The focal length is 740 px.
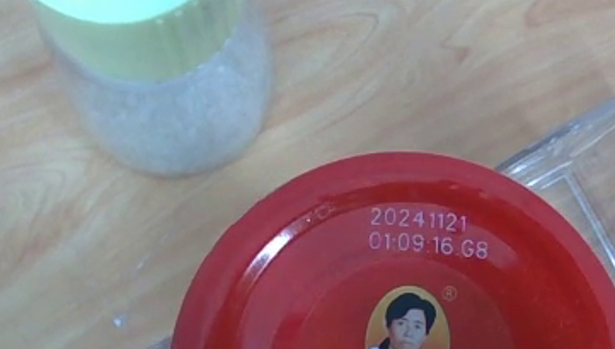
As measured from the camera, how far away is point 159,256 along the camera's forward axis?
0.245 m

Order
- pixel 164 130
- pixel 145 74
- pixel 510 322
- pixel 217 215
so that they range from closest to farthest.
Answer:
pixel 510 322
pixel 145 74
pixel 164 130
pixel 217 215

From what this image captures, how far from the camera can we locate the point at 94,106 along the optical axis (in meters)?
0.205

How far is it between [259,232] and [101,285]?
15.4 centimetres

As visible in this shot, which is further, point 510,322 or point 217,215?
point 217,215

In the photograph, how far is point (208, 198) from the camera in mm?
250

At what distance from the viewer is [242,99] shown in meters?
0.221

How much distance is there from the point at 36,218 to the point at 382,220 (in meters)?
0.174

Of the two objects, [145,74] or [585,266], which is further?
[145,74]

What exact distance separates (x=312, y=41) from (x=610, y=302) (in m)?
0.181

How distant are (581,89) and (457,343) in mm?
196

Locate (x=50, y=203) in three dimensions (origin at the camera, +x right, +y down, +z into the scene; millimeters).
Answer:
(-81, 10, 247)

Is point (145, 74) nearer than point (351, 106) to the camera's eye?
Yes

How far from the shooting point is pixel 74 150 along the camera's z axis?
0.252 meters

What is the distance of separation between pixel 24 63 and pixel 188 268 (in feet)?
0.278

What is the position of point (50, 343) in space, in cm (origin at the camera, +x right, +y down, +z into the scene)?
(-8.1, 5.4, 23.8)

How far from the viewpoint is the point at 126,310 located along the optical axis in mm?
241

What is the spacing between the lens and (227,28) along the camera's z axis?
17.6cm

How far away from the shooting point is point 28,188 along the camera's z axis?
0.814ft

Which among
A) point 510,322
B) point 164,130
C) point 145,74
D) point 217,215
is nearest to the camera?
point 510,322

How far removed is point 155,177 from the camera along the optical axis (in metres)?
0.251

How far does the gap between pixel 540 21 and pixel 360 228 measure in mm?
198

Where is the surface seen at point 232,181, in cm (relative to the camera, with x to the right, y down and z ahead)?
(-2.4, 0.3, 25.2)
